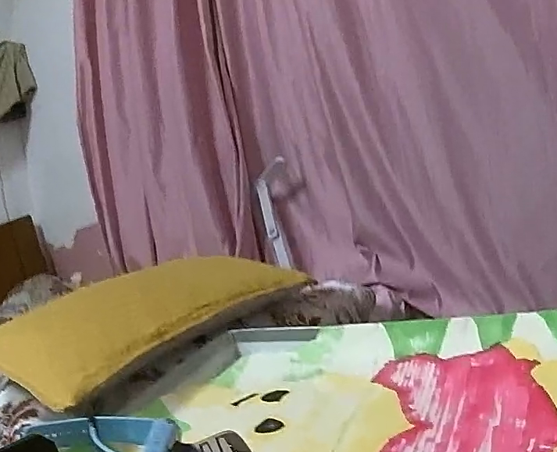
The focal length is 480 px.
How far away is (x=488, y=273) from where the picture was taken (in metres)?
1.230

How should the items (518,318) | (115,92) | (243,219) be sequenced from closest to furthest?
(518,318) → (243,219) → (115,92)

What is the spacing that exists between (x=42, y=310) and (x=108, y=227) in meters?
1.343

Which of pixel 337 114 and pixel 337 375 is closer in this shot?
pixel 337 375

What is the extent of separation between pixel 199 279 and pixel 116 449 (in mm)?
572

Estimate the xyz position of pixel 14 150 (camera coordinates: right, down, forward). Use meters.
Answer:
(-1.538, -0.499, 2.466)

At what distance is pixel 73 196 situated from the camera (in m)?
2.285

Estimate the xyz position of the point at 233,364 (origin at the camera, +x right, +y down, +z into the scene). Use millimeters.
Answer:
(-45, 130, 448)

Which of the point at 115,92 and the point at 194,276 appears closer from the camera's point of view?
the point at 194,276

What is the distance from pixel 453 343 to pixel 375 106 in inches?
41.72

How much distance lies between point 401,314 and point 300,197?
51.0 centimetres

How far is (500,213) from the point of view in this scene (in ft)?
3.848

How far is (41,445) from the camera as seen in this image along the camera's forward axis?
139 millimetres

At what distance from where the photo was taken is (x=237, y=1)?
1.483 m

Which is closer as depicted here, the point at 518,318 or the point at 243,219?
the point at 518,318

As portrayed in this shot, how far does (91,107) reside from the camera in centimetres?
190.0

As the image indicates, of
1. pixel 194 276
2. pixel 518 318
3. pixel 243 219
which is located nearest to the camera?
pixel 518 318

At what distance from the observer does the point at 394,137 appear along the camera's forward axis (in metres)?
1.301

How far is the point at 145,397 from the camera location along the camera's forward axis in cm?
36.4

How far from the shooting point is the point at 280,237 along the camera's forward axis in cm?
151.4

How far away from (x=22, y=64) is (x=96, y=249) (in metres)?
1.183

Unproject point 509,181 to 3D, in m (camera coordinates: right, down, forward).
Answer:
(0.585, -0.133, 1.135)

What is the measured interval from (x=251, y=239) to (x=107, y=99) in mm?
898
